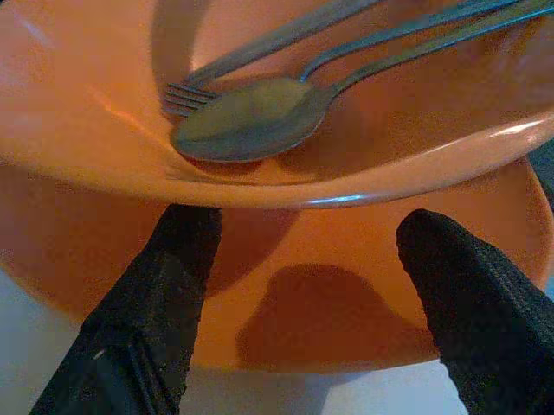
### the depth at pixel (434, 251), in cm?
Looks like 8.3 cm.

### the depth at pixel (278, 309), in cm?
Looks like 10.4 cm.

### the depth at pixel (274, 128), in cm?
Looks like 12.0 cm.

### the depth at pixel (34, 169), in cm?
Looks like 6.3 cm.

